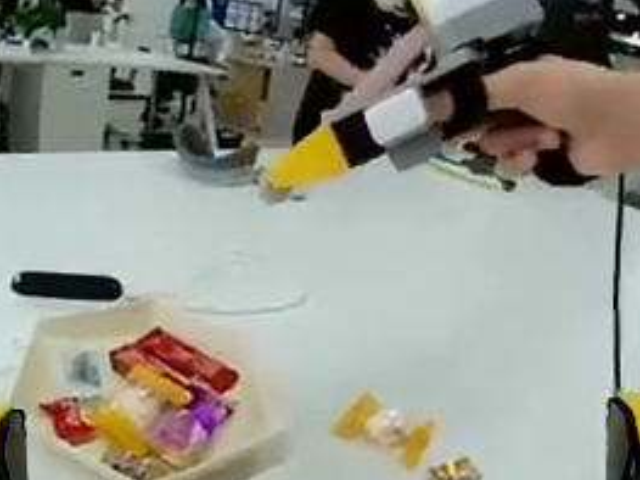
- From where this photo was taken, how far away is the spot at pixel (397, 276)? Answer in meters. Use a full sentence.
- Seen from the camera, the spot at pixel (397, 276) lies at a depth of 0.716 meters.
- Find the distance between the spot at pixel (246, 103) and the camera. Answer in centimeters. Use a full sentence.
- The camera sees the spot at pixel (246, 103) at a depth of 468.6 centimeters.
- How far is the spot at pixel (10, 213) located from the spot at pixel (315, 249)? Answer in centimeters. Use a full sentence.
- A straight line from the spot at pixel (10, 213) to the spot at pixel (315, 249) would be 44.2 centimeters long.
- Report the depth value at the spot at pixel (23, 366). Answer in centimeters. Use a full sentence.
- Looking through the camera, the spot at pixel (23, 366) is about 33.1 centimeters away.
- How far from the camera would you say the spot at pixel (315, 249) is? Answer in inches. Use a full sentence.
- Seen from the camera, the spot at pixel (315, 249) lies at a depth of 29.4 inches.
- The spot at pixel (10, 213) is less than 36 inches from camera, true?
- Yes.
